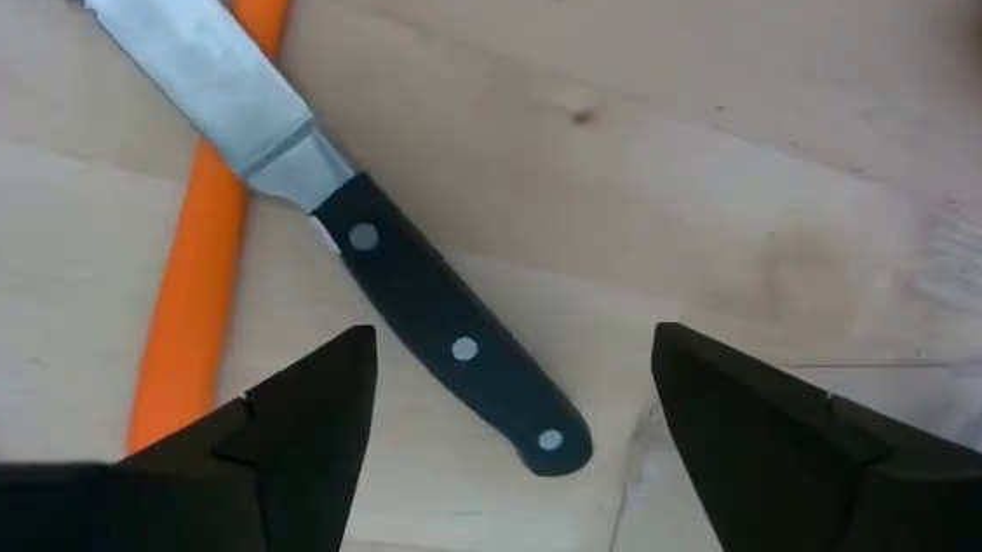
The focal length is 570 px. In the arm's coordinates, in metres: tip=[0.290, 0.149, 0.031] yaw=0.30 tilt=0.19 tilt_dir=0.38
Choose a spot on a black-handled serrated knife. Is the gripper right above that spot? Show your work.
Black-handled serrated knife: at (422, 302)
Going straight down, the gripper lands at: (481, 290)
Offset right in the picture ≈ -0.016 m
Offset up in the picture ≈ 0.001 m
Picture right, in the arm's axes = (cos(yaw), sin(yaw)) = (cos(0.30), sin(0.30)) = (0.955, 0.296)
Picture up, in the arm's axes = (-sin(yaw), cos(yaw)) = (-0.296, 0.955)
Move = offset right × picture right + offset up × picture up = -0.016 × (0.955, 0.296) + 0.001 × (-0.296, 0.955) = (-0.016, -0.004) m
Target = tip + move = (0.290, 0.149) + (-0.016, -0.004) = (0.274, 0.145) m
Length of the move = √((-0.016)² + (-0.004)²) = 0.016 m
Lined up (within 0.02 m)? 0.016 < 0.02, so yes
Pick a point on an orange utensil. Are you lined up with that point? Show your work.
Orange utensil: at (211, 256)
Going straight down, the gripper lands at: (481, 290)
Offset right in the picture ≈ -0.062 m
Offset up in the picture ≈ 0.010 m
Picture right, in the arm's axes = (cos(yaw), sin(yaw)) = (cos(0.30), sin(0.30)) = (0.955, 0.296)
Picture up, in the arm's axes = (-sin(yaw), cos(yaw)) = (-0.296, 0.955)
Move = offset right × picture right + offset up × picture up = -0.062 × (0.955, 0.296) + 0.010 × (-0.296, 0.955) = (-0.062, -0.009) m
Target = tip + move = (0.290, 0.149) + (-0.062, -0.009) = (0.228, 0.140) m
Length of the move = √((-0.062)² + (-0.009)²) = 0.063 m
Lined up (within 0.02 m)? 0.063 ≥ 0.02, so no
